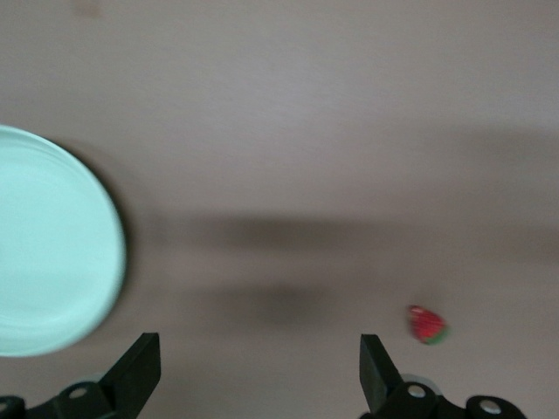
1. 3.3 in: is the strawberry located at <428, 325> wider than that? Reply YES or NO.
NO
2. how far away is the plate located at <44, 245> from the strawberry located at <428, 325>
A rough figure will do.
About 14 in
